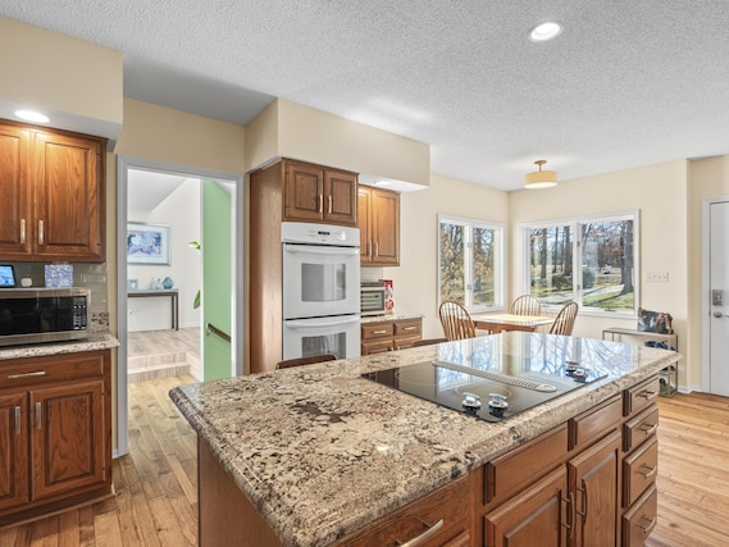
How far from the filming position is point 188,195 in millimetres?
8115

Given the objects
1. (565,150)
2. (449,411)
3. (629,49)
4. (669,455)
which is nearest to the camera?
(449,411)

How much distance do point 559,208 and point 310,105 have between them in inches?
158

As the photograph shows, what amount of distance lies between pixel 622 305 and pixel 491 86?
12.2 feet

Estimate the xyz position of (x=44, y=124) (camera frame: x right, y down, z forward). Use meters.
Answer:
(-1.85, -0.86, 2.26)

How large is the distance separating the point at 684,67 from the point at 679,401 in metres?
3.36

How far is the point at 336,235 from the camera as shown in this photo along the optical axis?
3.22 m

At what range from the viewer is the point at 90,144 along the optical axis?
2.43 m

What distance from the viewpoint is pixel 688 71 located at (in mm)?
2471

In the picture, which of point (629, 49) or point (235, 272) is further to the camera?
point (235, 272)

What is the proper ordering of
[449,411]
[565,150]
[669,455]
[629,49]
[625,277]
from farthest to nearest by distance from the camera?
1. [625,277]
2. [565,150]
3. [669,455]
4. [629,49]
5. [449,411]

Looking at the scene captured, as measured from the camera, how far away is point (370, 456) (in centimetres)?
87

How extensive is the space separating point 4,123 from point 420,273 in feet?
12.9

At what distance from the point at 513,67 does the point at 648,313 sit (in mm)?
3633

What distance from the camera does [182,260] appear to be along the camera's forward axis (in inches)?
315

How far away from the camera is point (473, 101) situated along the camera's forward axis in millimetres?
2932

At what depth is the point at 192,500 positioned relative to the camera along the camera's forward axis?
91.0 inches

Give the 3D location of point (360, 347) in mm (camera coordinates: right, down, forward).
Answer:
(-34, 661, 3488)

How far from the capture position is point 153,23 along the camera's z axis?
2.01 metres

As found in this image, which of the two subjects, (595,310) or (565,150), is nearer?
(565,150)

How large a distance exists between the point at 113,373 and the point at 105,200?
122cm

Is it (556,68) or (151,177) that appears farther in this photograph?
(151,177)

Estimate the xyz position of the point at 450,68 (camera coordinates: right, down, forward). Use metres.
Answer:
(0.53, -1.28, 2.45)
